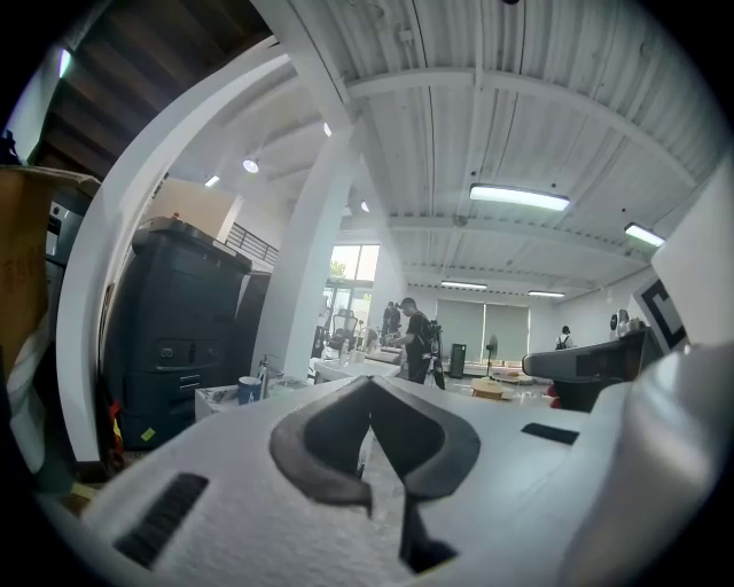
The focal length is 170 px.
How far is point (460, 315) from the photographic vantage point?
5.229 metres

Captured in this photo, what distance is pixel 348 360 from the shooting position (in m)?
1.476

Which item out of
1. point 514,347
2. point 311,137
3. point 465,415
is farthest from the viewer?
point 514,347

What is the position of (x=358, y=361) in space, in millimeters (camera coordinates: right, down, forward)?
(-78, 644, 1535)

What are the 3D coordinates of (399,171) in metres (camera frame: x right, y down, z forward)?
(0.392, -1.449, 1.804)

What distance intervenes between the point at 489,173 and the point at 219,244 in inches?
98.70

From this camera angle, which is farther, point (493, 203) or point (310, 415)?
point (493, 203)

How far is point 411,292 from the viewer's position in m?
5.776

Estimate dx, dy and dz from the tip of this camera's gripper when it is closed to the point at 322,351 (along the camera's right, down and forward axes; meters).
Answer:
(-0.556, 0.685, 1.949)

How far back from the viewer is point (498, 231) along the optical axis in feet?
6.823

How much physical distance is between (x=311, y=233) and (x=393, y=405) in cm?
93.5

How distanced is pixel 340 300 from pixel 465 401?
6.260m

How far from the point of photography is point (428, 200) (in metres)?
2.150

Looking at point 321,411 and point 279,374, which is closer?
point 321,411

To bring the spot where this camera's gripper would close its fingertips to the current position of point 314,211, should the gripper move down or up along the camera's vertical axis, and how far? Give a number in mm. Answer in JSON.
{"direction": "up", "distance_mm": 518}

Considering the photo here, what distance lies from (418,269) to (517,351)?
430.9 centimetres

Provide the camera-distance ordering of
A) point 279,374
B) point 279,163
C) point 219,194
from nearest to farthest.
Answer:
point 279,374, point 219,194, point 279,163

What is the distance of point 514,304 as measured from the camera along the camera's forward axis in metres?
4.696

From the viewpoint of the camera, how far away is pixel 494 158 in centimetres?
131.3

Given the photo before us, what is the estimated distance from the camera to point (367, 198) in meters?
2.015

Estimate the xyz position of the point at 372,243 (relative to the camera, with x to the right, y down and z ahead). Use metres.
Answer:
(0.198, -1.830, 6.332)

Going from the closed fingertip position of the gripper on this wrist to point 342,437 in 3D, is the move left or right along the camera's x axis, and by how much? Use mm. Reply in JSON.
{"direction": "left", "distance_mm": 21}

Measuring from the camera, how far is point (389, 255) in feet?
11.385

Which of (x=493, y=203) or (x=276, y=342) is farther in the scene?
(x=493, y=203)

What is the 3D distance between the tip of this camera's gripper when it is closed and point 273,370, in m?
0.551

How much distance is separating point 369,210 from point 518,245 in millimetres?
2757

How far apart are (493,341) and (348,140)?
6.177 meters
